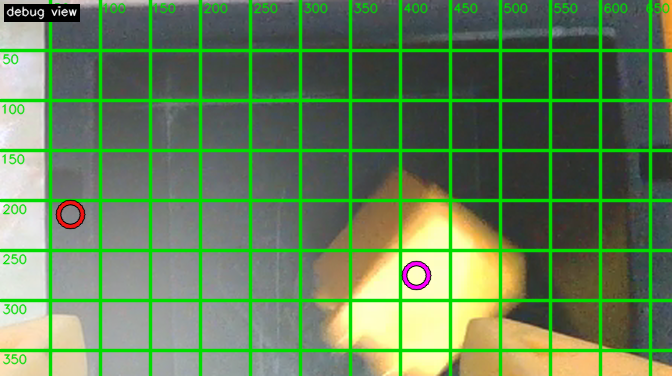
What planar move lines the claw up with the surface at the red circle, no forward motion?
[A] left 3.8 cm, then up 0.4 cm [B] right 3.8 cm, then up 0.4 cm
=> A
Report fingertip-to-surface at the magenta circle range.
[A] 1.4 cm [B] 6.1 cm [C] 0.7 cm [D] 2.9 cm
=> B
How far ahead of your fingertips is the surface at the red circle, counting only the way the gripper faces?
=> 1.9 cm
